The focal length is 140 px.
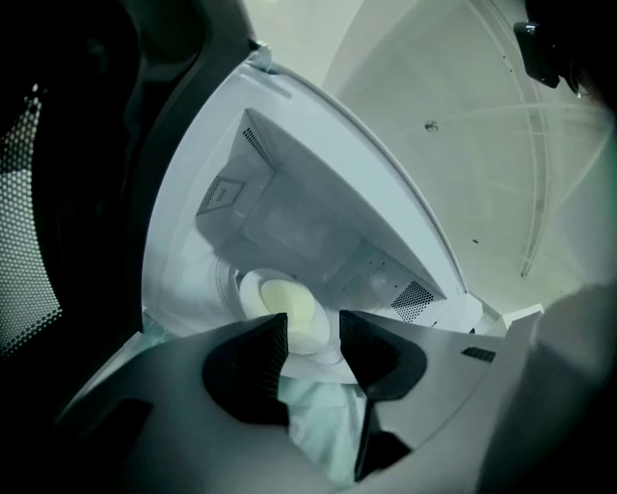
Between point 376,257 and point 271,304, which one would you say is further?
point 376,257

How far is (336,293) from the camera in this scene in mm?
322

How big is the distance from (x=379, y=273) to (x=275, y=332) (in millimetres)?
235

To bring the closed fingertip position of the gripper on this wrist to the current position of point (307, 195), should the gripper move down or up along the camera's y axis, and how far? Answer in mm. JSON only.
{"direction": "up", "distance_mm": 161}

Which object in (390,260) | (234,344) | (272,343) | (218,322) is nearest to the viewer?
(234,344)

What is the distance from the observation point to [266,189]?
29.3 cm

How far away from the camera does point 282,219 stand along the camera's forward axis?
32.2 cm

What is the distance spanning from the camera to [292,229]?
1.091 ft

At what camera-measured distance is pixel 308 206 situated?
32.0cm

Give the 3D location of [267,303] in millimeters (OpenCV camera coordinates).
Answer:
(-53, 75, 171)

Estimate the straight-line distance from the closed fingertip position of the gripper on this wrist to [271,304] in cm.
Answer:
8.5

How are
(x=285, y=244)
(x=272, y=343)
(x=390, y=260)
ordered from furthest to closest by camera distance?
1. (x=285, y=244)
2. (x=390, y=260)
3. (x=272, y=343)

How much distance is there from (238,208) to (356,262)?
28.0 cm

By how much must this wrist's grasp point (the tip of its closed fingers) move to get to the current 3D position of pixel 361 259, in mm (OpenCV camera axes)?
(107, -20, 207)

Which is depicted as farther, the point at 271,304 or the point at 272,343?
the point at 271,304

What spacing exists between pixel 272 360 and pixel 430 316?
0.22 m

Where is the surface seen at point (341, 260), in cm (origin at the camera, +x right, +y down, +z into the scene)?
(8.1, 4.3, 36.6)

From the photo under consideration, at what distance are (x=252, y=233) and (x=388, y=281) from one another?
0.966 ft

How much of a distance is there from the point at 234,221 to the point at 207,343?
26.8 centimetres

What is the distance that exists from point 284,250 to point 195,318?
9.07 inches

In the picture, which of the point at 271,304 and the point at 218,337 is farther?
the point at 271,304

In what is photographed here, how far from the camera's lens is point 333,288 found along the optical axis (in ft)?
1.13

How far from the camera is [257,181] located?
0.870 feet

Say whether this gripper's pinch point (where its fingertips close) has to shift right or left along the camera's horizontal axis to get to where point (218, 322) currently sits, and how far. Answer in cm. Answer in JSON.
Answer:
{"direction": "left", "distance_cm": 12.4}

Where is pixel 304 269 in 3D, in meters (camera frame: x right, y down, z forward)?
(-0.015, 0.064, 0.359)

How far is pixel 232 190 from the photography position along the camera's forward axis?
0.20 m

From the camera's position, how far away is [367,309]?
0.762ft
